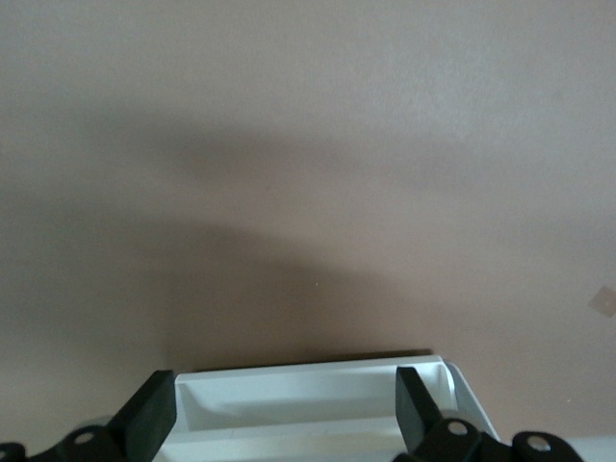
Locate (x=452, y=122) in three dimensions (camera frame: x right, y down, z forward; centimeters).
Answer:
(11.2, -8.9, 29.3)

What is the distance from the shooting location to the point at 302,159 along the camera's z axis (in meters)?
0.301

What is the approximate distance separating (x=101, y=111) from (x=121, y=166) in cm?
4.4

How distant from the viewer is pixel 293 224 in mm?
318

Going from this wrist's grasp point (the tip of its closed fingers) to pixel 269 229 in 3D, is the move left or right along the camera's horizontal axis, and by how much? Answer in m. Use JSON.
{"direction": "left", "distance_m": 0.026}

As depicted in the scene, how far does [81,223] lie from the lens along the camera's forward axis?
0.316m

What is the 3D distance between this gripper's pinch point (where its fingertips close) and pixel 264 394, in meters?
0.209

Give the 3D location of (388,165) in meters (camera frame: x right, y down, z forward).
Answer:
(0.063, -0.057, 0.303)

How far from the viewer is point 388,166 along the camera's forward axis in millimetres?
304

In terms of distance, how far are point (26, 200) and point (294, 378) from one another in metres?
0.278

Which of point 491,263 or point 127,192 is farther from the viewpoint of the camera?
point 491,263

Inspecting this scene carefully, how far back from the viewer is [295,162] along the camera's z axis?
0.302 metres

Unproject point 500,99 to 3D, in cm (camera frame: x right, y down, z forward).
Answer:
(14.7, -10.5, 28.8)

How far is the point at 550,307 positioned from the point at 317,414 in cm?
24.0

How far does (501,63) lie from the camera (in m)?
0.280

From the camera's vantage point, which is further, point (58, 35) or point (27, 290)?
point (27, 290)

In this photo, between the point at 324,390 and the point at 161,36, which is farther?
the point at 324,390

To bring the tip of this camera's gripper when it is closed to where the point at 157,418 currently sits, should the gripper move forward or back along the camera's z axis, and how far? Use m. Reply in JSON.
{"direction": "back", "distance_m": 0.032}

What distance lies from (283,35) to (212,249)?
18.1 centimetres

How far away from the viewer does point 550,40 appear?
0.275 metres

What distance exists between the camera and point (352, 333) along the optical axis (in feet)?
1.155

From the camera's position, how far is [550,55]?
0.913 feet

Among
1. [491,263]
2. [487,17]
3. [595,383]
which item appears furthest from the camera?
[595,383]

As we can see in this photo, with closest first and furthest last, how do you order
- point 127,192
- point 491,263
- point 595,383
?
point 127,192 < point 491,263 < point 595,383

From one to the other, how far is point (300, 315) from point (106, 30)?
27.5cm

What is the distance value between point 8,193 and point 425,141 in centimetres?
34.6

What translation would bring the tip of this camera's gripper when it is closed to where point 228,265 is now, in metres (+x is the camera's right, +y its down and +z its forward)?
(-0.062, -0.036, 0.165)
